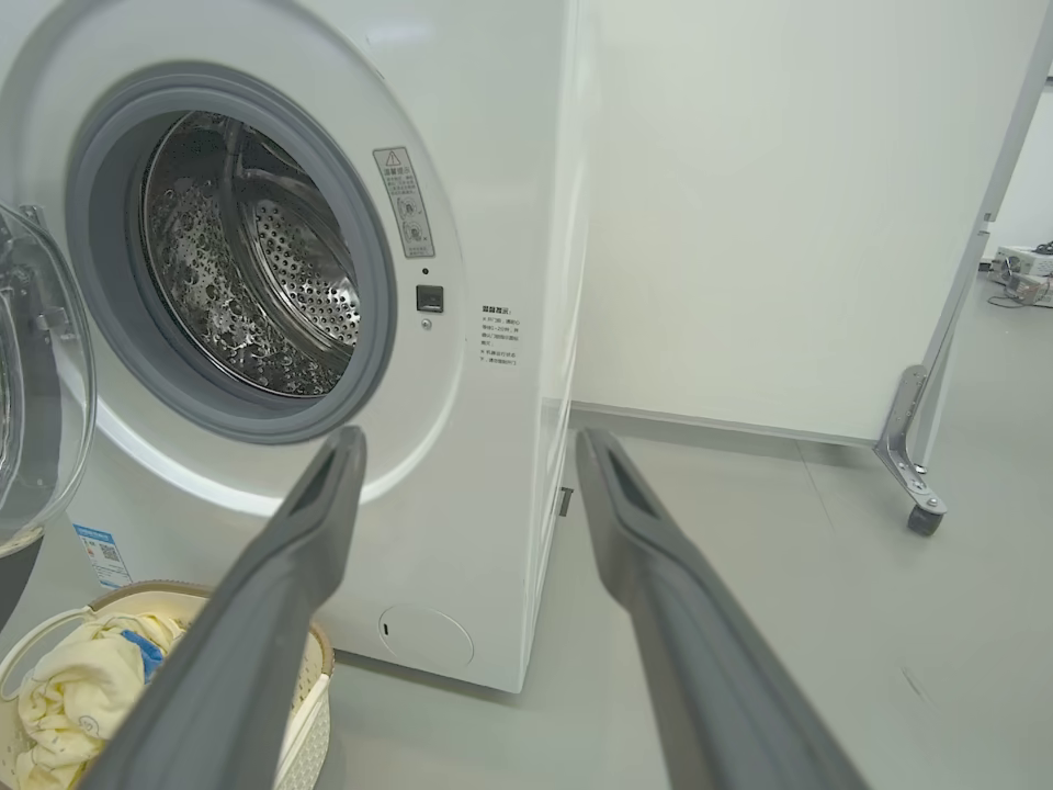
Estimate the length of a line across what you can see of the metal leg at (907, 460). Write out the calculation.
Real size ≈ 25.3 cm
Opposite edges: (898, 389), (918, 533)
Apparent size = √((918 - 898)² + (533 - 389)²) = 145 px
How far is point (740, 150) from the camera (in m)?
0.81
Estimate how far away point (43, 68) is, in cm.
41.1
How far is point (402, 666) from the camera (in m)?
0.66
